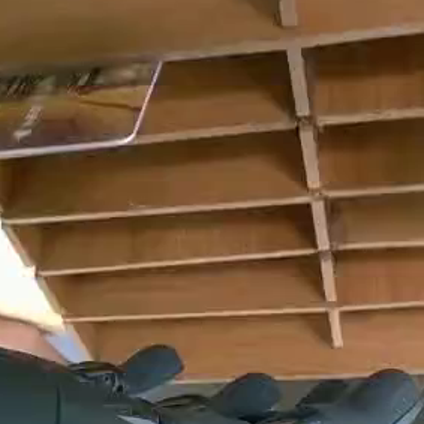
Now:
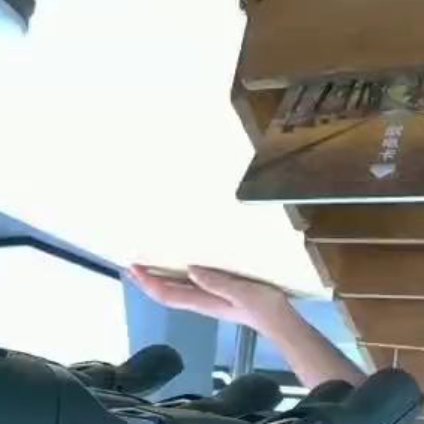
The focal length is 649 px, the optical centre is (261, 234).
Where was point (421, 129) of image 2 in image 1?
[57, 108]
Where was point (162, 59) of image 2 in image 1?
out of view
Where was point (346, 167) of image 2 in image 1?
out of view
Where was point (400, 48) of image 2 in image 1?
[49, 52]
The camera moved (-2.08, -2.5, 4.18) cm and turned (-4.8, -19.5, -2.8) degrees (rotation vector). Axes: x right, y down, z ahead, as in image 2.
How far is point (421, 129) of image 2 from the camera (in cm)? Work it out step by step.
Match in image 1: (57, 108)
Lens distortion: small
With the camera's turn undone = (57, 108) rotated by (4.8, 19.5, 2.8) degrees = (290, 53)
Disparity in x = 290 - 421 = -131 px
Pixels from centre = 290 - 261 = 29 px
Depth = (focal length * move right - pixels from centre * move ahead) / disparity = (649 * (-2.08) - 29 * 4.18) / (-131) = (-1349.92 - 121.22) / (-131) = -1471.14 / (-131) = 11.2 cm
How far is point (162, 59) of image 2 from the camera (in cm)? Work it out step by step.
Match in image 1: out of view, so can't triangulate
Depth by eye ~ 29.3 cm
